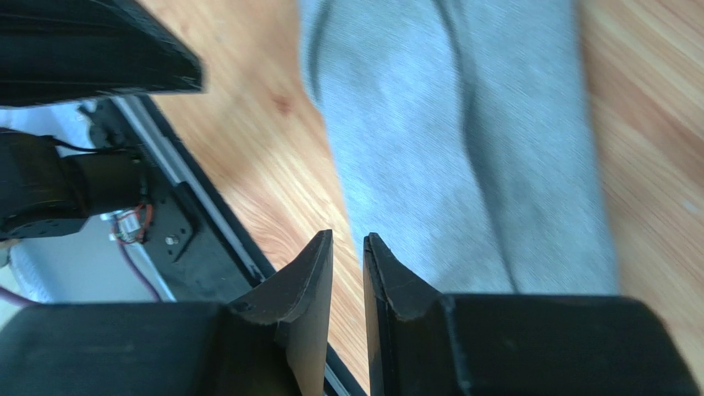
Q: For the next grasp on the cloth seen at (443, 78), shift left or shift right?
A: Right.
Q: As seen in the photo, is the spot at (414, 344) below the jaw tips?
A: Yes.
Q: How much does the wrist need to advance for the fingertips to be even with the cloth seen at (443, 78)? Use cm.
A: 10.1 centimeters.
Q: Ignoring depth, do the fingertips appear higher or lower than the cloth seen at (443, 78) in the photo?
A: Lower.
